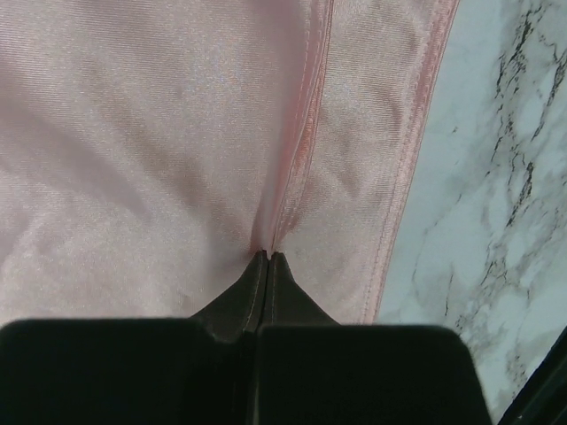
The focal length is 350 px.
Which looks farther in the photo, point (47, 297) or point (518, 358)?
point (518, 358)

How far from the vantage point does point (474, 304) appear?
0.588 ft

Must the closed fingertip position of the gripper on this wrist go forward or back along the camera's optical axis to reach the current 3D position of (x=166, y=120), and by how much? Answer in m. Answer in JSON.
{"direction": "back", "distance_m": 0.022}

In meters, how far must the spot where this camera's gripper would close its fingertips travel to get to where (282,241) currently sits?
0.01

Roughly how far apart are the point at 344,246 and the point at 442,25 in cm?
9.4

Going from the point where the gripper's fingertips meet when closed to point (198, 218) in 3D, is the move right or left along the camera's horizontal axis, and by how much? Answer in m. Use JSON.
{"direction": "left", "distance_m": 0.030}

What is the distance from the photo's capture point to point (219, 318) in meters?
0.08

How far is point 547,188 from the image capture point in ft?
0.50

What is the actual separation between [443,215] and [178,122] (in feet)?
0.39

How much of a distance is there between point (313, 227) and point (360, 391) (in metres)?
0.12

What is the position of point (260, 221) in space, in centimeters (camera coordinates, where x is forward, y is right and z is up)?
(14.8, -1.1, -0.2)

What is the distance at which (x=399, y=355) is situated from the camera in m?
0.03

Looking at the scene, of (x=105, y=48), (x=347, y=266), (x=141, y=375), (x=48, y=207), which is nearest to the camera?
(x=141, y=375)

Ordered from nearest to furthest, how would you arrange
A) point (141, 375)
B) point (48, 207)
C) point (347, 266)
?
point (141, 375), point (48, 207), point (347, 266)

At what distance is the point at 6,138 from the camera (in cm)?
12.3

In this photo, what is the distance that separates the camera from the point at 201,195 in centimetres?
14.0

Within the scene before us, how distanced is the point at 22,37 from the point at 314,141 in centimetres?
10.4

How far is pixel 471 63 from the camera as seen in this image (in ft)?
0.42

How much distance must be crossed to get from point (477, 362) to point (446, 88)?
0.517 feet

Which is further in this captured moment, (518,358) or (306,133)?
(518,358)

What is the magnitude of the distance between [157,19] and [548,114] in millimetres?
153

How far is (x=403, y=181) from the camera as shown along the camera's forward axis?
14.6 centimetres

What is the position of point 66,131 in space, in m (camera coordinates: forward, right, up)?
(0.125, -0.080, 0.031)

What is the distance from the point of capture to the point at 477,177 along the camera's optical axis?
14.9cm

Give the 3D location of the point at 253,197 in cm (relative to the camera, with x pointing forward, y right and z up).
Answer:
(14.2, -1.3, 0.8)

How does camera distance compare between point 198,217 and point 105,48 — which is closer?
point 105,48

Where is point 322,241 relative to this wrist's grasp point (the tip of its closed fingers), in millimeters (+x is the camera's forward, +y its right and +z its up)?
(6, 23, 8)
